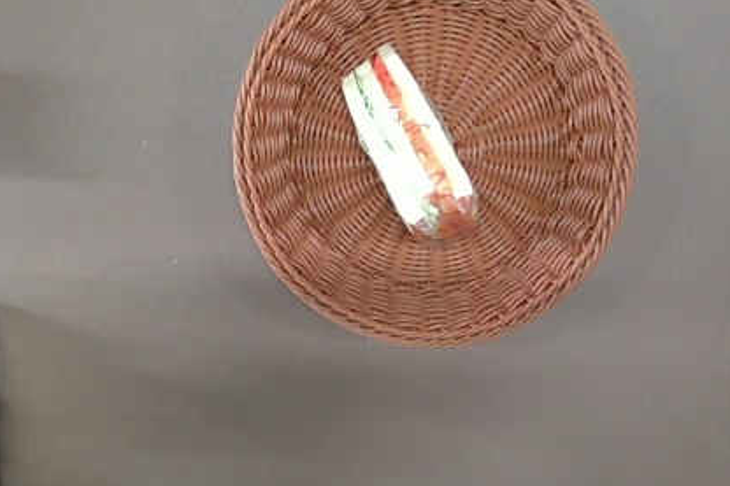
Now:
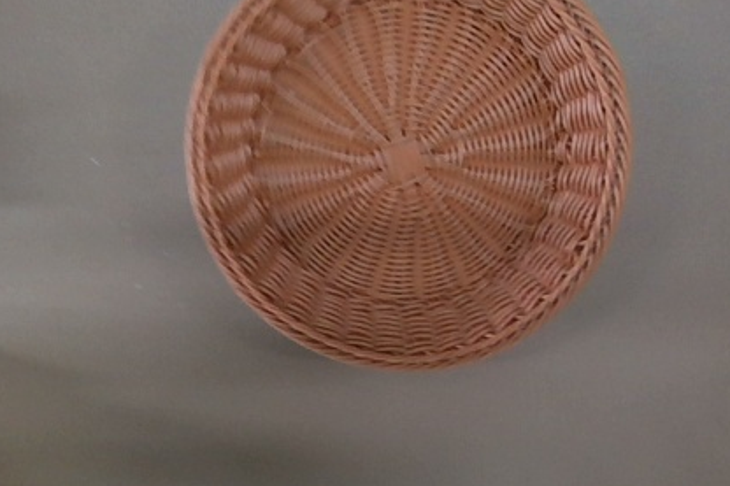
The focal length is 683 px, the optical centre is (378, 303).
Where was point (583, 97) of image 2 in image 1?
[594, 99]
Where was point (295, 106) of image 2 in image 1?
[332, 98]
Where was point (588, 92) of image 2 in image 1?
[599, 94]
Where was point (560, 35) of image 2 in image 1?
[575, 43]
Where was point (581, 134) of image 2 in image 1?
[592, 133]
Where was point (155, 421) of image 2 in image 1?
[182, 391]
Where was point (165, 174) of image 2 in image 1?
[208, 157]
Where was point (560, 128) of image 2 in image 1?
[572, 129]
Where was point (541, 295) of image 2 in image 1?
[550, 280]
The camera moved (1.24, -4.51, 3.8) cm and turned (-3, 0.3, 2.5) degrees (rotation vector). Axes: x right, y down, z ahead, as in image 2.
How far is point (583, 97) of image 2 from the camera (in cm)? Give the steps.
Same point in image 1: (594, 99)
Lens distortion: small
Corrected for the turn = (594, 99) rotated by (3, -0.3, -2.5) degrees = (584, 50)
Shift in y = 50 - 97 = -47 px
Pixels from centre = 50 - 303 = -253 px
Depth = (focal length × move down - pixels from centre × move ahead) / shift = (683 × (-4.51) - (-253) × 3.8) / (-47) = (-3080.33 - (-961.4)) / (-47) = -2118.93 / (-47) = 45.1 cm
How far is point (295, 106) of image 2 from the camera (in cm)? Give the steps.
Same point in image 1: (332, 98)
Lens distortion: small
Corrected for the turn = (332, 98) rotated by (3, -0.3, -2.5) degrees = (318, 61)
Shift in y = 61 - 106 = -45 px
Pixels from centre = 61 - 303 = -242 px
Depth = (focal length × move down - pixels from centre × move ahead) / shift = (683 × (-4.51) - (-242) × 3.8) / (-45) = (-3080.33 - (-919.6)) / (-45) = -2160.73 / (-45) = 48.0 cm
